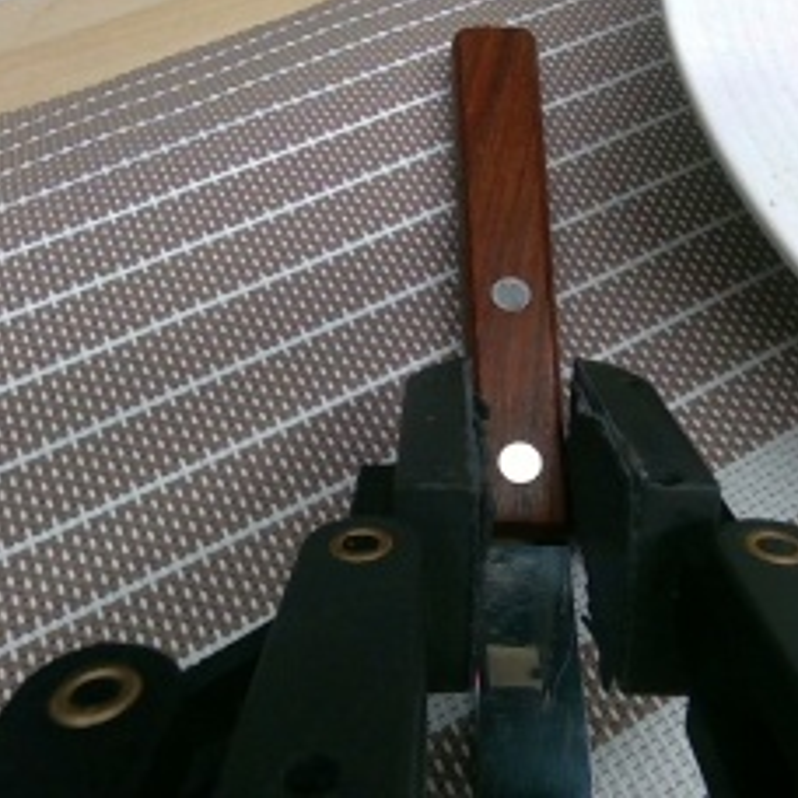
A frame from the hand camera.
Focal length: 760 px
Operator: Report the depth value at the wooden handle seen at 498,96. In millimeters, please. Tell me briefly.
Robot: The range from the camera to the wooden handle seen at 498,96 is 121 mm.
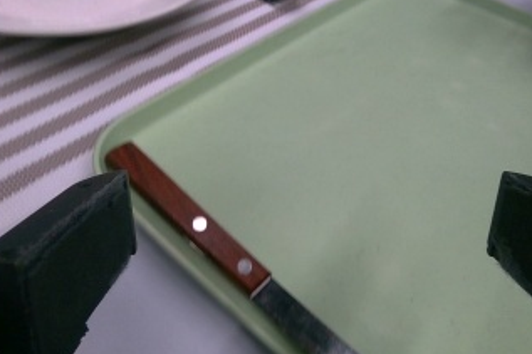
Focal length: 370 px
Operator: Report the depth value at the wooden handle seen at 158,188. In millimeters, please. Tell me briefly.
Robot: The range from the camera to the wooden handle seen at 158,188 is 170 mm.
